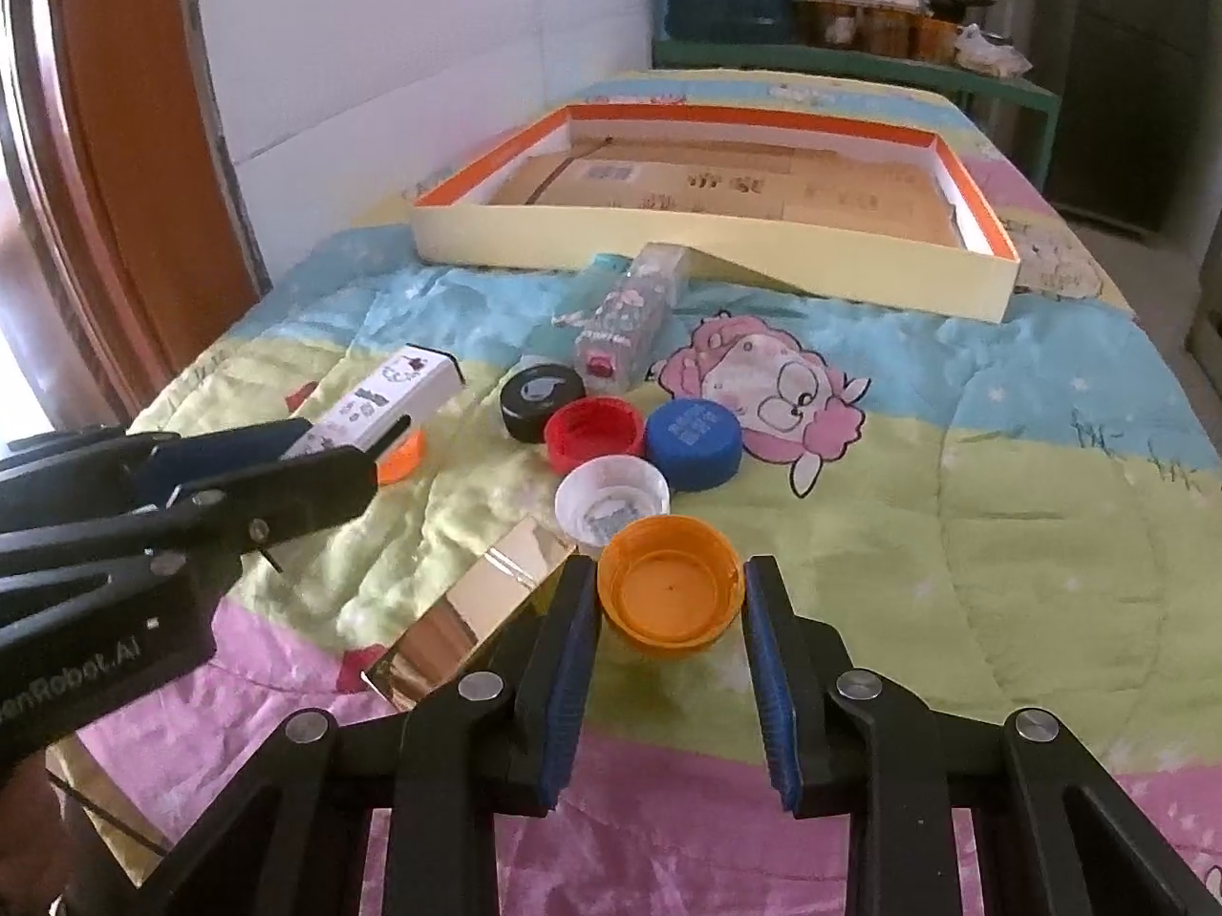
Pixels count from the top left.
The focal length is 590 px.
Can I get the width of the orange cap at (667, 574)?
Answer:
3.0 centimetres.
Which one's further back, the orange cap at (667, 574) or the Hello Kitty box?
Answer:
The Hello Kitty box.
